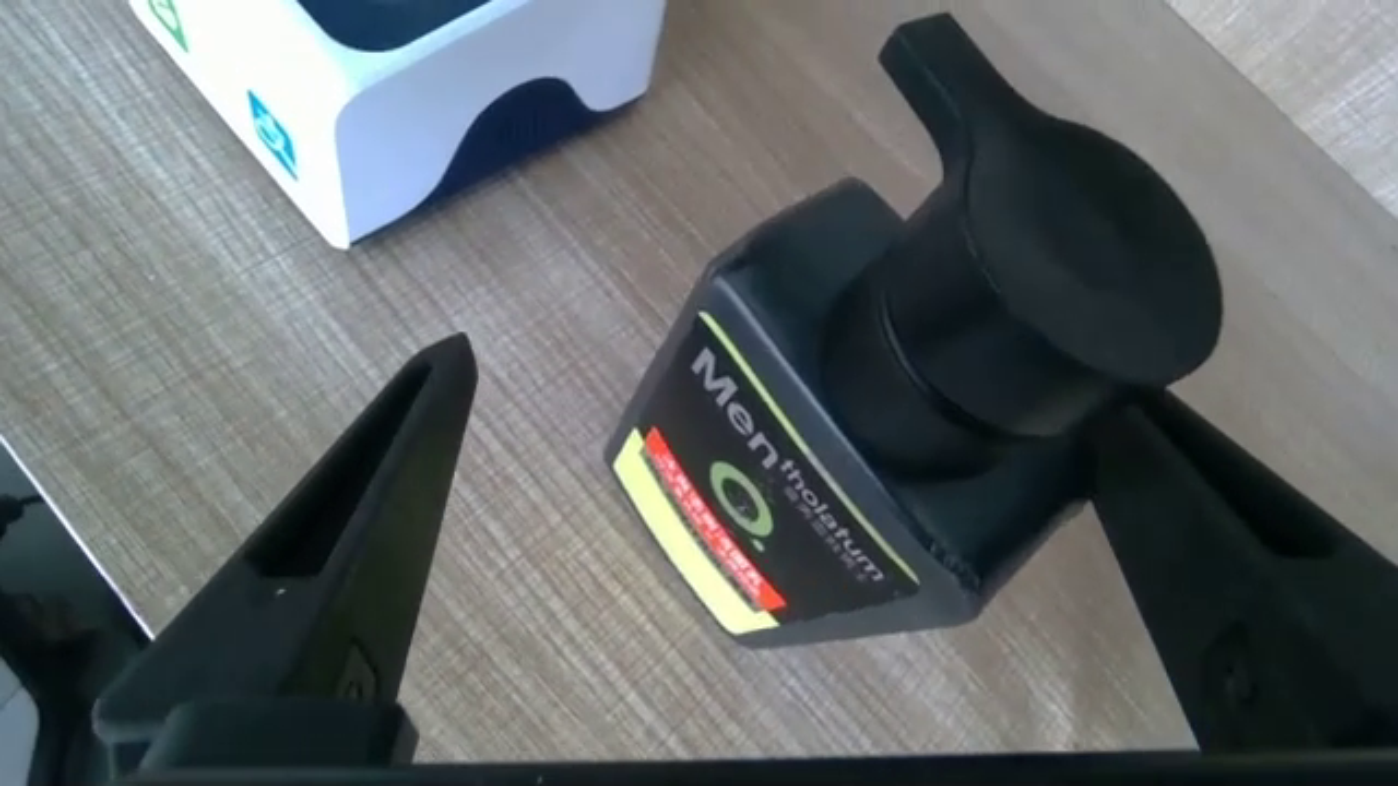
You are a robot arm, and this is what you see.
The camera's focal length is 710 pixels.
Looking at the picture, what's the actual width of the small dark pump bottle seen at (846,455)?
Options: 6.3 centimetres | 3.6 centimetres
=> 6.3 centimetres
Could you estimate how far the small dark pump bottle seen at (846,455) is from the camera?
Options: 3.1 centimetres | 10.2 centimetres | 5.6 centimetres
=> 10.2 centimetres
